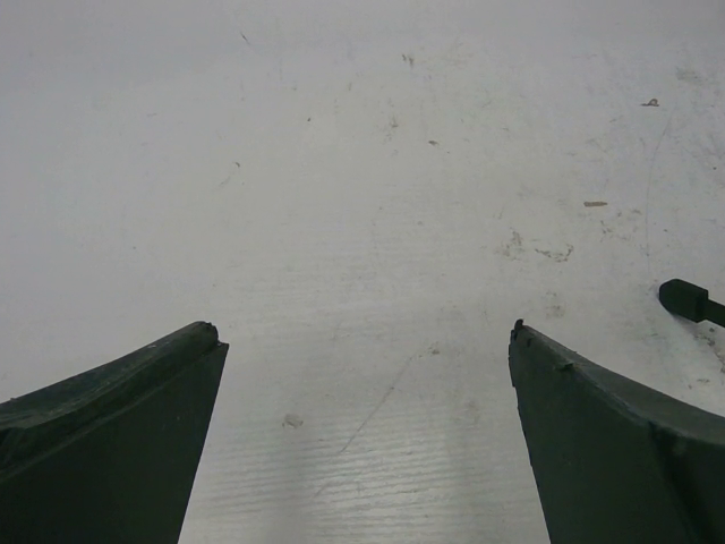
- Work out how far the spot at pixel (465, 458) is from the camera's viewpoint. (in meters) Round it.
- 0.20 m
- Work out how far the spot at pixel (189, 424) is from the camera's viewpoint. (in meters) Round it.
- 0.12 m
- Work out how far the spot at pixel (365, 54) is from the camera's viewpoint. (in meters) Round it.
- 0.33 m
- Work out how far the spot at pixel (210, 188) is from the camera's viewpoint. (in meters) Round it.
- 0.28 m
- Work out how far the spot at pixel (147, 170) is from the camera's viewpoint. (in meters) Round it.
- 0.29 m
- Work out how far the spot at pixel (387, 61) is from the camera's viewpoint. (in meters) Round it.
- 0.33 m
